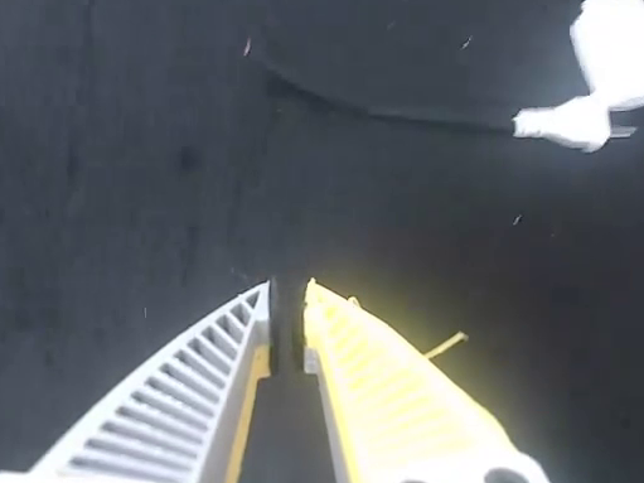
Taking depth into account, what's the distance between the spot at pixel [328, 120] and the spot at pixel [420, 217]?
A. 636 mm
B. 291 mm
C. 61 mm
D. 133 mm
C
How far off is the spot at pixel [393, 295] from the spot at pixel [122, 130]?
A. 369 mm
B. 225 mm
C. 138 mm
C
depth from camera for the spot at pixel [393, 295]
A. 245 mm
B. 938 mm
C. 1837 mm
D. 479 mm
A
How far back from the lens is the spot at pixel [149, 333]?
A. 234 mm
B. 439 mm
A
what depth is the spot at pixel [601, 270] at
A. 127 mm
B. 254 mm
B
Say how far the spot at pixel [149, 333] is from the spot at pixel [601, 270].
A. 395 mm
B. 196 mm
B
